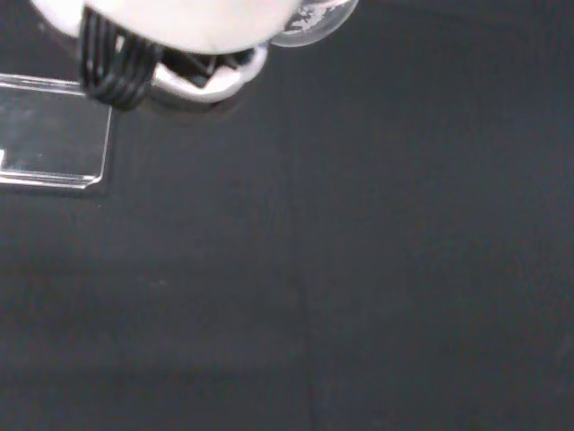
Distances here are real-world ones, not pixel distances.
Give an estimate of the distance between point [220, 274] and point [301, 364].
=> 8.4 centimetres
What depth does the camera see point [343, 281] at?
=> 40.6 centimetres
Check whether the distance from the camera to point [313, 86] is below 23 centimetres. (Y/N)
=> N
